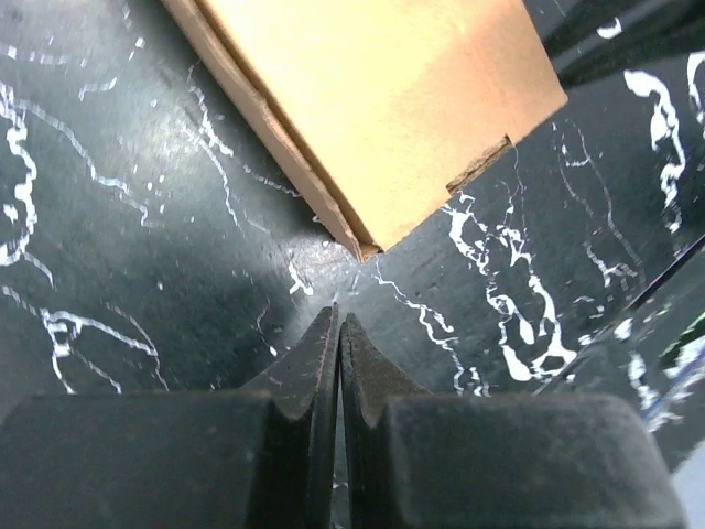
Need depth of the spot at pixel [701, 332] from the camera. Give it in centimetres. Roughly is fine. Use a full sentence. From the viewpoint of this photo, the spot at pixel [701, 332] is 28 centimetres away.
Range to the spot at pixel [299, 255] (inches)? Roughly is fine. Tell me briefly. The depth of the spot at pixel [299, 255] is 7 inches.
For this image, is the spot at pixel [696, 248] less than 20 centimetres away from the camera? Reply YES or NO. NO
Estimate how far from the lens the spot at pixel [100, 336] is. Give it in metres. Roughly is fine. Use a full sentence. From the viewpoint of this photo, the spot at pixel [100, 336] is 0.16 metres away.
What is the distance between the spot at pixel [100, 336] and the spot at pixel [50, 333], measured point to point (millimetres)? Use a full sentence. As the crow flies, the spot at pixel [100, 336] to the spot at pixel [50, 333] is 17 millimetres.
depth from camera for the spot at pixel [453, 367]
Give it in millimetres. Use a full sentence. In this image, the depth of the spot at pixel [453, 367] is roughly 215 millimetres.
